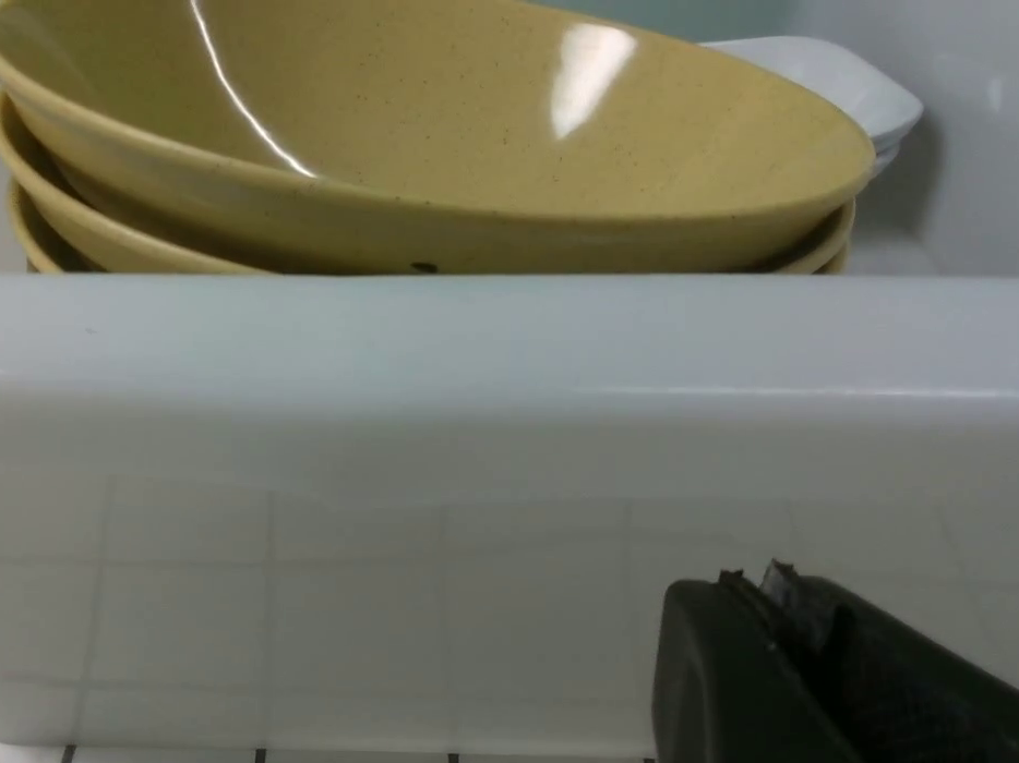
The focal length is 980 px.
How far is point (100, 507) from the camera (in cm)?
17.8
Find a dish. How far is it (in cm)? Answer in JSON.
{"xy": [271, 121], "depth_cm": 33.6}
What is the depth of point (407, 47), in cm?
34.9
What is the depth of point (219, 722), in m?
0.242
